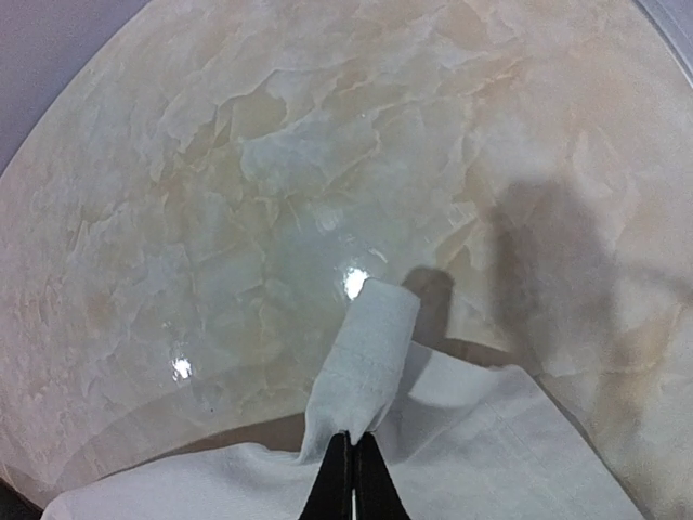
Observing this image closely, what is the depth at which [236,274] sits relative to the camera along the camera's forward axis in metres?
0.152

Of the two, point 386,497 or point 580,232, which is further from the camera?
point 580,232

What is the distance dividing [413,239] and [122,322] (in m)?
0.153

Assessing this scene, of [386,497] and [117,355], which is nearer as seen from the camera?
[386,497]

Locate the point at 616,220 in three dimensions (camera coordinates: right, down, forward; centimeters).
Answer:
(10.2, -1.4, 11.4)

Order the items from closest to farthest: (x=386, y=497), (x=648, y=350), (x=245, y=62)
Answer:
(x=386, y=497), (x=648, y=350), (x=245, y=62)

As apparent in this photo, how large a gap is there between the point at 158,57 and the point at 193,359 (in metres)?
0.165

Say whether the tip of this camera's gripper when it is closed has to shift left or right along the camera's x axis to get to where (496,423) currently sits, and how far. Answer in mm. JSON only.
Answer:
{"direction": "right", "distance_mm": 55}

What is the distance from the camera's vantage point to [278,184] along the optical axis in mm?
148

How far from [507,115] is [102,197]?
20.8cm

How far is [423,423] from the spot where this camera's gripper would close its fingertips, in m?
0.049

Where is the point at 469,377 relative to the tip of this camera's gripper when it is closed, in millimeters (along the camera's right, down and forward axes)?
(43, -9, 33)

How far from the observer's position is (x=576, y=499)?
111 mm

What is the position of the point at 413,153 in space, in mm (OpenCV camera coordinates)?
(24, -40, 134)

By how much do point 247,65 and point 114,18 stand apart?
5.53 inches

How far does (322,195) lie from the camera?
0.143 m

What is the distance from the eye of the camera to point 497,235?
0.414 ft

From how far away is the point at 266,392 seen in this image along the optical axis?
0.147m

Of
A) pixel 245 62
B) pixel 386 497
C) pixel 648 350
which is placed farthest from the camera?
pixel 245 62

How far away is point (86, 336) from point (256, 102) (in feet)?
0.542

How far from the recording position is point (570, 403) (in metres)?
0.117

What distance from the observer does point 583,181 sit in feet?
0.386

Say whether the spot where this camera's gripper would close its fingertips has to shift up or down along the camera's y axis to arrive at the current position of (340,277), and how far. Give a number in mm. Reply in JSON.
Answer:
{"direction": "up", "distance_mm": 45}

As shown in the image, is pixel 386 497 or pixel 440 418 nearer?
pixel 386 497

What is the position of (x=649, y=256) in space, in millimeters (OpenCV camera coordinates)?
(116, -1, 110)

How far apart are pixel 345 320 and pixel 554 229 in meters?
0.084

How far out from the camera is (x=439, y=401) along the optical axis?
5.09 inches
